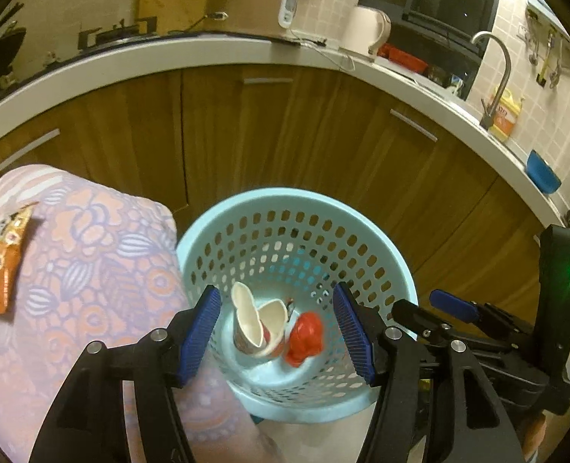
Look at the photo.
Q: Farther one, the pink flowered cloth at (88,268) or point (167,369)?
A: The pink flowered cloth at (88,268) is farther.
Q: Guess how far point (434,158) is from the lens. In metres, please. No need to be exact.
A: That's 0.49 metres.
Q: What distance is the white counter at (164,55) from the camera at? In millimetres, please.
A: 253 millimetres or so.
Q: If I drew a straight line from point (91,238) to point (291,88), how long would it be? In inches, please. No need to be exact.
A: approx 22 inches
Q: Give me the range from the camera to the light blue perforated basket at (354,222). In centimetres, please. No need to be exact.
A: I'd estimate 31 centimetres.
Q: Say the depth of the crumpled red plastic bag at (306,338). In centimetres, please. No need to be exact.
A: The depth is 33 centimetres.
